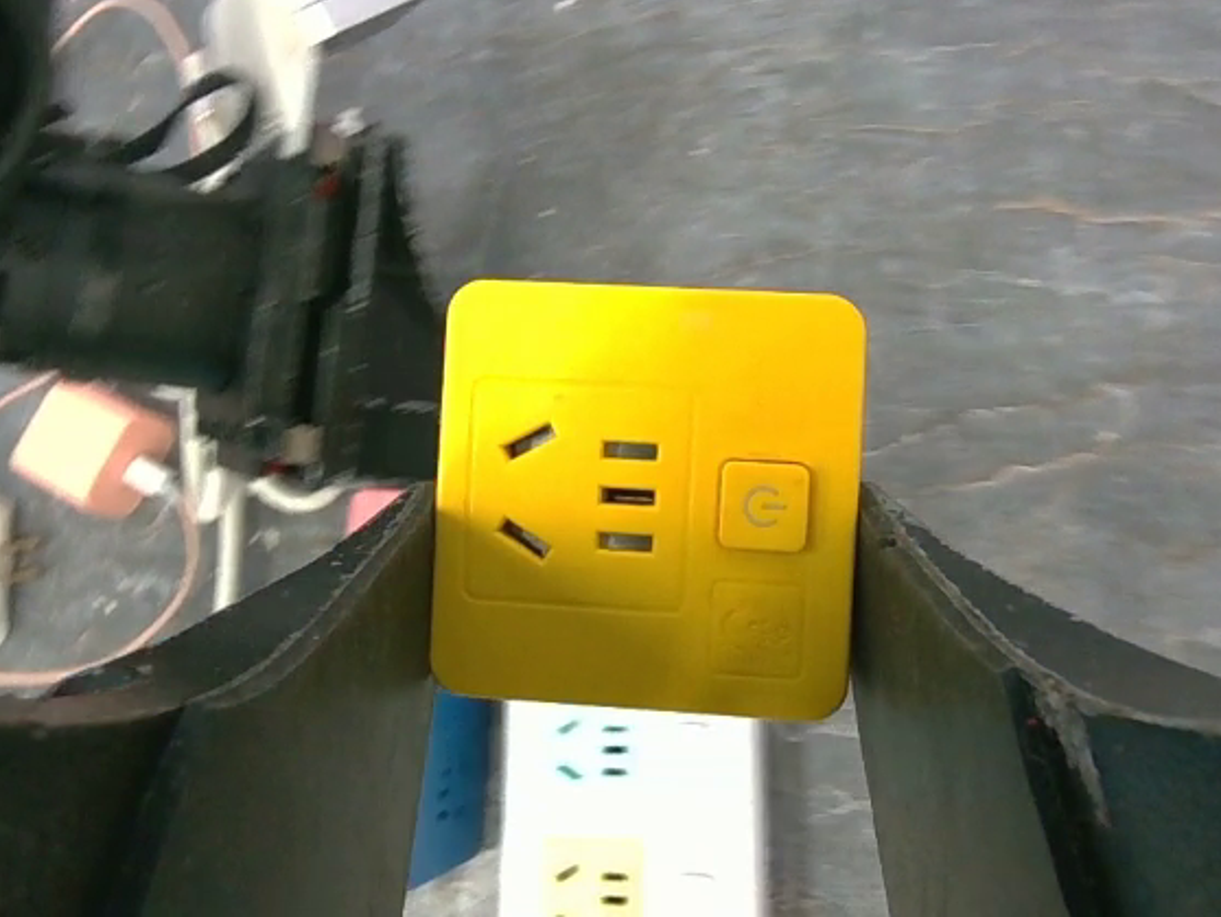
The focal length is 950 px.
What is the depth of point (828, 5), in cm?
37.4
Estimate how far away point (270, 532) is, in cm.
36.1
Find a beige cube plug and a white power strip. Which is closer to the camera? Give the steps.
Beige cube plug: at (90, 434), depth ≈ 35.8 cm
White power strip: at (631, 806), depth ≈ 28.1 cm
Comparison: 28.1 < 35.8
Answer: white power strip
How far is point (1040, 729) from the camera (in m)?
0.071
